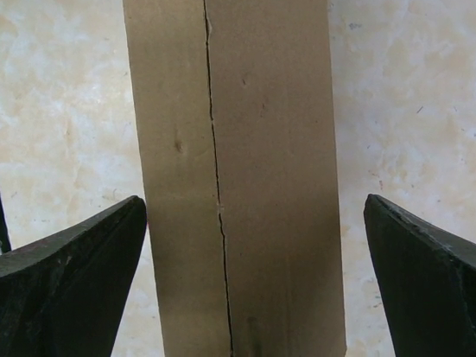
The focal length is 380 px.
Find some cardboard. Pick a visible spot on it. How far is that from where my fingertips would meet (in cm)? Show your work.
Where the fingertips would meet: at (254, 203), depth ≈ 14.9 cm
Cardboard: at (227, 3), depth ≈ 11.9 cm
Forward = object depth − fingertip depth = 11.9 − 14.9 = -3.0 cm
Right of the fingertips ≈ -0.8 cm
Down from the fingertips ≈ -6.8 cm
Total distance = √(forward² + right² + down²) = √((-3.0)² + (-0.8)² + (-6.8)²) = 7.5 cm
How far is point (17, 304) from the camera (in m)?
0.070
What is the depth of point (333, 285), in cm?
14.6
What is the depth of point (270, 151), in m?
0.129
